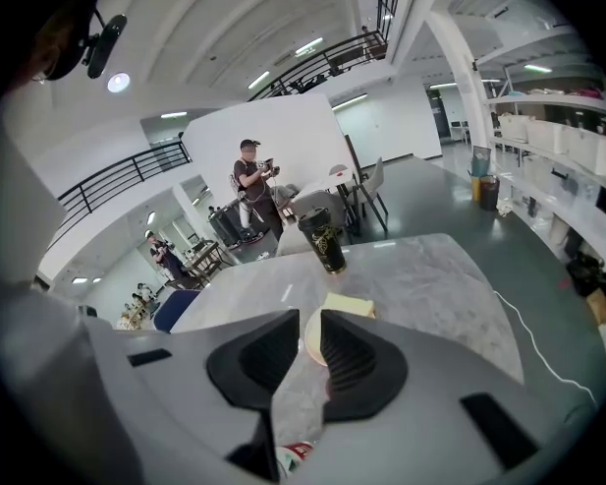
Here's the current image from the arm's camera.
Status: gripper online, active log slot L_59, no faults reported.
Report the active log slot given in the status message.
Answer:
L_59
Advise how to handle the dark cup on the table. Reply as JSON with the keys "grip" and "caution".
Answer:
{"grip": "close the jaws gently around the middle of its sides", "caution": "keep it upright in case there is liquid inside, and don't squeeze hard"}
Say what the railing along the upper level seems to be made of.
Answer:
black-painted metal
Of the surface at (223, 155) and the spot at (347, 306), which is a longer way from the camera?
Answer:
the surface at (223, 155)
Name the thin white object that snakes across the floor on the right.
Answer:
a cable
